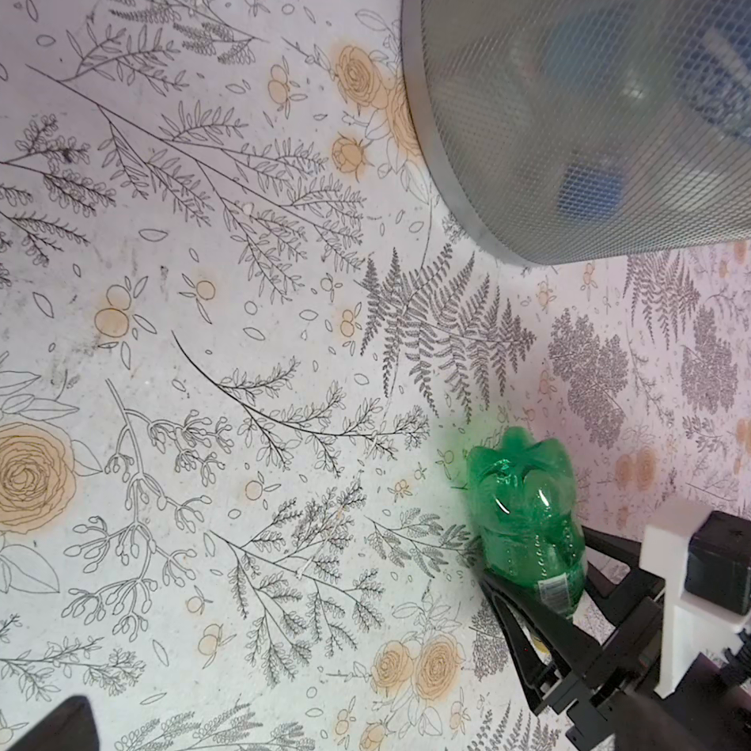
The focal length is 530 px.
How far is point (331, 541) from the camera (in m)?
0.287
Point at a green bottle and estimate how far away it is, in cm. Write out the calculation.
Pixel: (521, 485)
Opposite edges: (477, 531), (572, 517)
Apparent size = √((572 - 477)² + (531 - 517)²) = 96 px
True size ≈ 5.6 cm
Distance = focal length · true size / apparent size = 530 · 5.6 / 96 = 30.9 cm
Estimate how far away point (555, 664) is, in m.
0.309
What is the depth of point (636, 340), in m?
0.478
